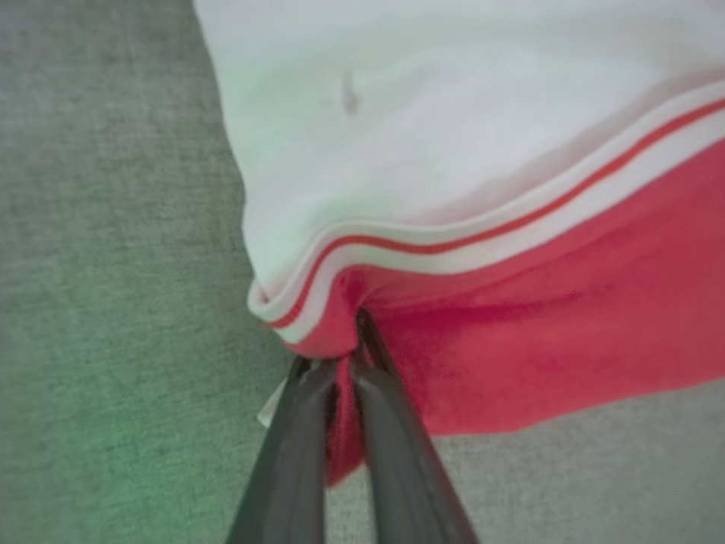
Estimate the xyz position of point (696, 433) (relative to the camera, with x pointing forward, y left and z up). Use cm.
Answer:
(13.1, -11.6, -5.6)

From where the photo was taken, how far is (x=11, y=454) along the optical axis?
0.088 meters

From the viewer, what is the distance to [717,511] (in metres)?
0.152

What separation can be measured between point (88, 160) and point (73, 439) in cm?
7.1

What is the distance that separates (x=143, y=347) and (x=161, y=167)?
0.045 m

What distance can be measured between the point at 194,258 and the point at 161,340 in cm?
2.3

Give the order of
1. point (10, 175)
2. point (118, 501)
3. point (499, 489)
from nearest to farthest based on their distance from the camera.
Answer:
point (10, 175), point (118, 501), point (499, 489)

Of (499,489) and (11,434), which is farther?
(499,489)

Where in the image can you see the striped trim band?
(468,248)

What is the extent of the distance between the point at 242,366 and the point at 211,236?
0.034 m

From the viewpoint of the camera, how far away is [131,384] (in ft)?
0.303

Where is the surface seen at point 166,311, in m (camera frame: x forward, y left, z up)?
(0.089, 0.048, -0.010)

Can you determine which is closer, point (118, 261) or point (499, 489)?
point (118, 261)

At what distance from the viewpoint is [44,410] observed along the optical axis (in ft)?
0.289

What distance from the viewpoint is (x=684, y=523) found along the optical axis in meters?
0.149

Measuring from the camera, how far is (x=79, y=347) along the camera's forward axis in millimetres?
87

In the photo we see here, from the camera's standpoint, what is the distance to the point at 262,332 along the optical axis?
0.094 metres

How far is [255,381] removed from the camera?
0.097 m
